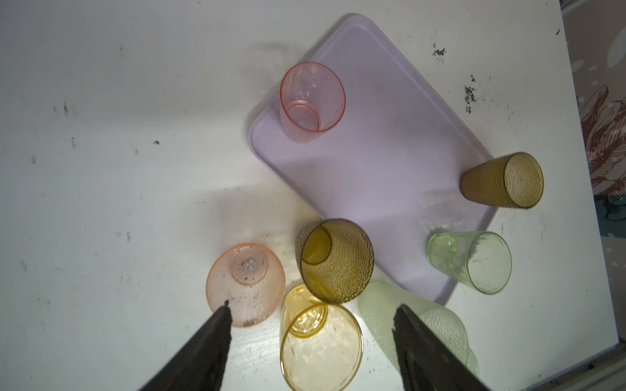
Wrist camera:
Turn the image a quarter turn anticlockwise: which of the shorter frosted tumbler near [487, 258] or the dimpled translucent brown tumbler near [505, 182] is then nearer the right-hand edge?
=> The shorter frosted tumbler.
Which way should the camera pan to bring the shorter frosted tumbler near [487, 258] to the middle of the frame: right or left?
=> Right.
